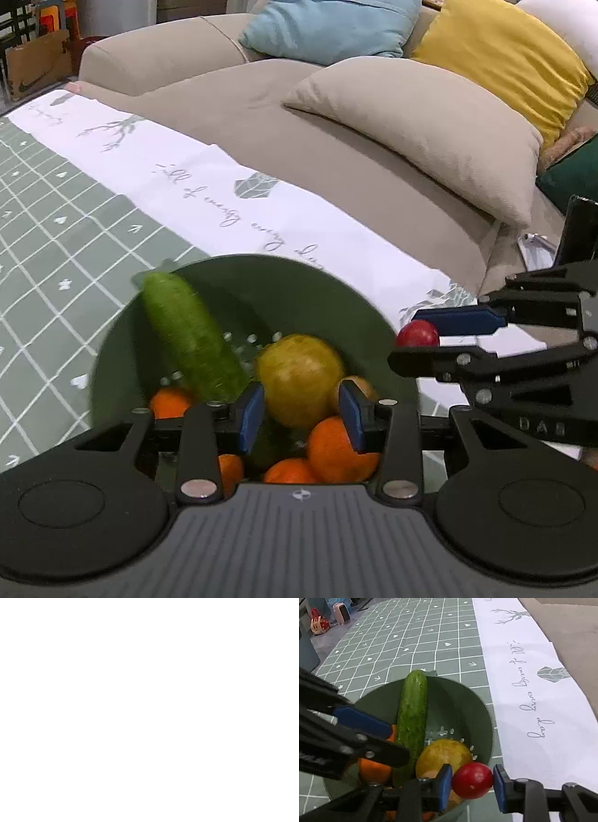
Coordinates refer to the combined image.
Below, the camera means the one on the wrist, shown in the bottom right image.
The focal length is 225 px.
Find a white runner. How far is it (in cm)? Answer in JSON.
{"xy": [524, 682], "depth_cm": 37.6}
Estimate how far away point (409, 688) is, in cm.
25.6
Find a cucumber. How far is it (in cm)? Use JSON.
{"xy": [412, 721], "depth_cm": 24.7}
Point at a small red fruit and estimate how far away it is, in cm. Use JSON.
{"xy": [472, 780], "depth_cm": 13.3}
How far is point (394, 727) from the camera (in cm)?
28.3
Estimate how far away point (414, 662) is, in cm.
45.2
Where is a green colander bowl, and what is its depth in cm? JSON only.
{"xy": [477, 709], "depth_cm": 25.1}
